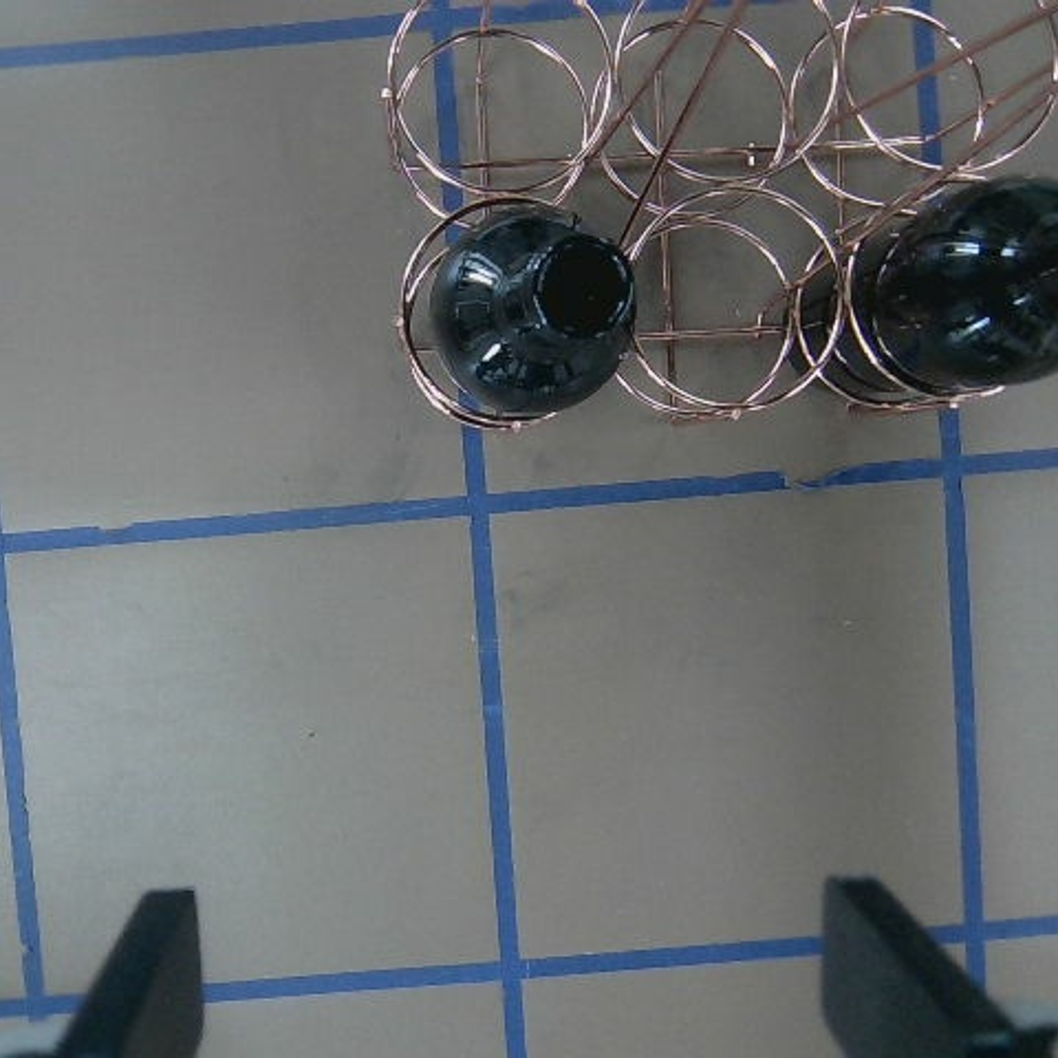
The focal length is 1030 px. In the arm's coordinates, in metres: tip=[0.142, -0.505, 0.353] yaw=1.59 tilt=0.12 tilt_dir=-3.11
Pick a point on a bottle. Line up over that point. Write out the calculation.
Bottle: at (534, 292)
Where the gripper would land: (457, 652)
Error right in the picture ≈ 0.017 m
Error up in the picture ≈ 0.119 m
Picture right, in the arm's axes = (cos(yaw), sin(yaw)) = (cos(1.59), sin(1.59)) = (-0.019, 1.000)
Picture up, in the arm's axes = (-sin(yaw), cos(yaw)) = (-1.000, -0.019)
Move = error right × picture right + error up × picture up = 0.017 × (-0.019, 1.000) + 0.119 × (-1.000, -0.019) = (-0.119, 0.015) m
Goal = tip + move = (0.142, -0.505) + (-0.119, 0.015) = (0.023, -0.490) m
Distance to move = √((-0.119)² + 0.015²) = 0.120 m
Lined up before moving (within 0.02 m)? 0.120 ≥ 0.02, so no
